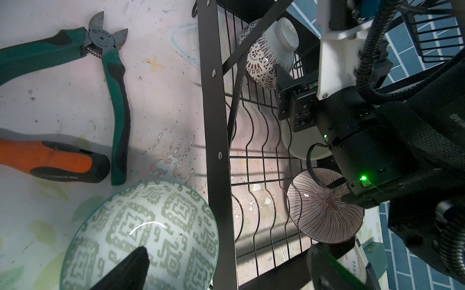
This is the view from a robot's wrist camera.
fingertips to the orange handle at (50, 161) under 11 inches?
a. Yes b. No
a. Yes
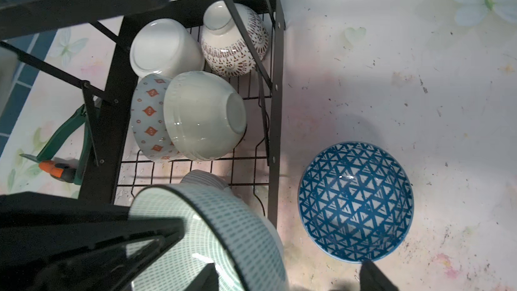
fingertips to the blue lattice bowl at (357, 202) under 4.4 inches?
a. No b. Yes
a. No
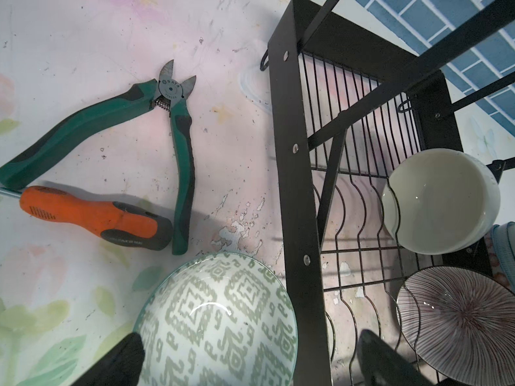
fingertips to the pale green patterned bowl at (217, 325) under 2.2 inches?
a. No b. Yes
a. No
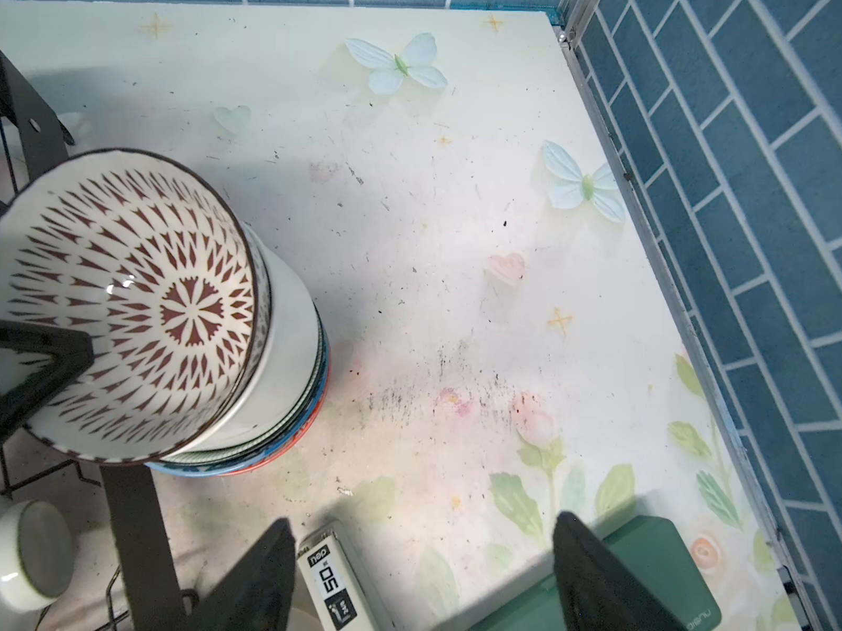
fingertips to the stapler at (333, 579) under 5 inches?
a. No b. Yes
a. No
